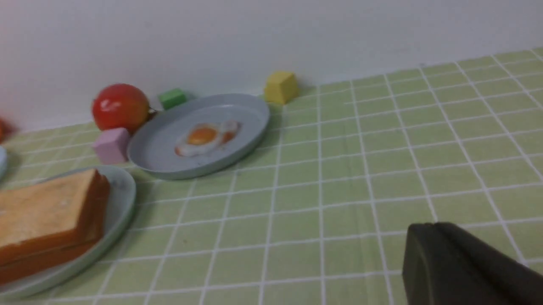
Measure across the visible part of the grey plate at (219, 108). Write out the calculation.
Real span: about 18.5 cm
Edge pixels: (134, 163), (269, 110)
Apparent span = sqrt((269 - 134)^2 + (163 - 110)^2) = 145 px
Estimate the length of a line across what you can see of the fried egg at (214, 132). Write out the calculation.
Real span: about 9.0 cm
Edge pixels: (175, 149), (238, 123)
Apparent span = sqrt((238 - 175)^2 + (149 - 123)^2) = 68 px
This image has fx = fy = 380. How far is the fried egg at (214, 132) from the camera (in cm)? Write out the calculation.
Depth = focal length * real span / apparent span = 380 * 9.0 / 68 = 50.3 cm
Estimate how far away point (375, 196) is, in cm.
36.0
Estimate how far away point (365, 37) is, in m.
0.54
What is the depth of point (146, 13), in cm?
54.3
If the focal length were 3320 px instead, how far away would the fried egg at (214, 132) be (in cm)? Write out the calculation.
Depth = focal length * real span / apparent span = 3320 * 9.0 / 68 = 439.4 cm
